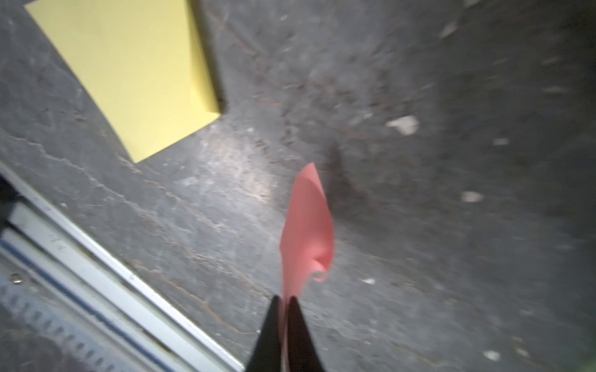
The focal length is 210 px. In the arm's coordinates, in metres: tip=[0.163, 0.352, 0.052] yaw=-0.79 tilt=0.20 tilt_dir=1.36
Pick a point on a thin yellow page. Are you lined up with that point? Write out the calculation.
Thin yellow page: at (127, 44)
Where the gripper would land: (295, 251)
Offset right in the picture ≈ -0.086 m
Offset up in the picture ≈ 0.109 m
Picture right, in the arm's axes = (cos(yaw), sin(yaw)) = (cos(-0.79), sin(-0.79)) = (0.704, -0.710)
Picture up, in the arm's axes = (-sin(yaw), cos(yaw)) = (0.710, 0.704)
Move = offset right * picture right + offset up * picture up = -0.086 * (0.704, -0.710) + 0.109 * (0.710, 0.704) = (0.017, 0.138) m
New position = tip + move = (0.163, 0.352) + (0.017, 0.138) = (0.180, 0.490) m
Length of the move = sqrt(0.017^2 + 0.138^2) = 0.139 m
Lined up (within 0.02 m)? 0.139 >= 0.02, so no
